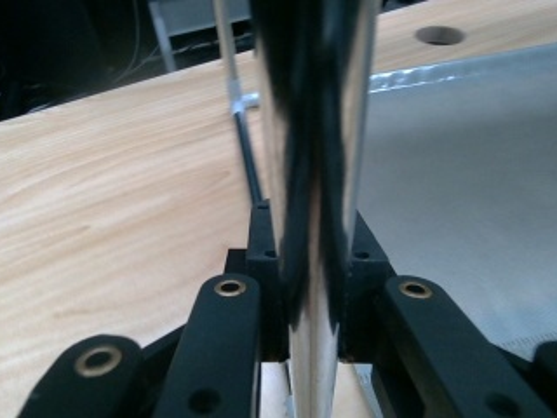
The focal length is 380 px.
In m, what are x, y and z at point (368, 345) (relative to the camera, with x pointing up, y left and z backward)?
(-0.030, -0.019, -0.083)

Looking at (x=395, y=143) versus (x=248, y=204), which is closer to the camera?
(x=248, y=204)

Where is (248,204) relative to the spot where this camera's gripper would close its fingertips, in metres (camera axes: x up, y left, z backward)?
(0.009, 0.026, -0.126)

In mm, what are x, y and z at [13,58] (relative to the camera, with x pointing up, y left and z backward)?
(586, 1034, -1411)

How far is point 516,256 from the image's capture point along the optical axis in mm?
202

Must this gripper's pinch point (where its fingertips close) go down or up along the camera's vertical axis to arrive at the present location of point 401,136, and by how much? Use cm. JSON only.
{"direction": "up", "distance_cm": 6.0}

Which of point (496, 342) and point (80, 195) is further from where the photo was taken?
point (80, 195)

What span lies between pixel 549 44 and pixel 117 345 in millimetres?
450

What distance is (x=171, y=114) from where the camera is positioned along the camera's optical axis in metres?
0.321

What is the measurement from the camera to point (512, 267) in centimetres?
19.8

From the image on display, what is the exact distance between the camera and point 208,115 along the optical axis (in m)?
0.315

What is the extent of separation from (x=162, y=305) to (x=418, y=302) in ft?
0.500

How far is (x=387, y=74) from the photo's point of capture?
339mm

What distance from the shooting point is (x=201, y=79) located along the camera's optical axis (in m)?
0.361

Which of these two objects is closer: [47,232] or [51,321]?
[51,321]

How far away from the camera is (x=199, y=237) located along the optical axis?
223 mm

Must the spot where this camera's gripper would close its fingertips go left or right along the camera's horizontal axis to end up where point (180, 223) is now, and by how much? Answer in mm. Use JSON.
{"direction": "left", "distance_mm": 67}

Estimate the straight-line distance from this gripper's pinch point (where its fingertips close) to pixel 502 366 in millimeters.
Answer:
66

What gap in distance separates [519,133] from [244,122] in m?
0.202

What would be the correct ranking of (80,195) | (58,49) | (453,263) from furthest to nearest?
(58,49), (80,195), (453,263)

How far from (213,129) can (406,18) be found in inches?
11.07

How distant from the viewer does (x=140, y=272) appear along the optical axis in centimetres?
20.7

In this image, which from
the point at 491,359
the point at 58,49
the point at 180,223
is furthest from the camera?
the point at 58,49

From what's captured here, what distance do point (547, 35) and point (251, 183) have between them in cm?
34.5

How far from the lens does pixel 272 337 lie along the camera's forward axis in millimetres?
81

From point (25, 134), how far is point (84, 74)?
1.147 metres

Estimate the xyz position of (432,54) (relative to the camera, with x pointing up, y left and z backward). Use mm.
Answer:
(148, -147, -366)
